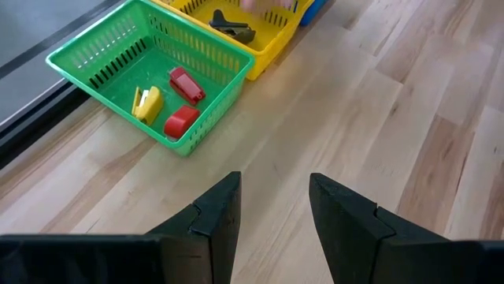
Input: Suppose something hits the yellow stapler on the side next to the dark stapler remover. Does the yellow stapler move right or left in the image?
Output: Left.
Input: Imagine looking back at the camera from the far side of the scene. Would the dark stapler remover be on your left or right compared to the yellow stapler?
Output: Left.
Input: In a top-to-bottom list of what's in the photo, would the dark stapler remover be placed after the yellow stapler?
Output: No.
Input: If you convert top-origin pixel y to y-up coordinates using y' = height - y, which has the larger y', the yellow stapler or the dark stapler remover?
Output: The dark stapler remover.
